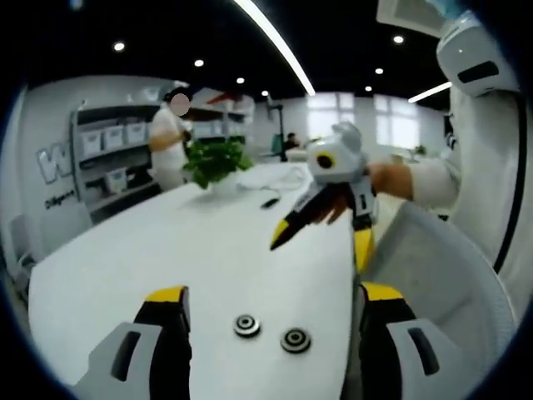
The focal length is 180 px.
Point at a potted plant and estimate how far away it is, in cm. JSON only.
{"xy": [213, 162], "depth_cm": 78.3}
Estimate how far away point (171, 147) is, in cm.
142.6
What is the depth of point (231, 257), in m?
0.43
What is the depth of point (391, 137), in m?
4.01
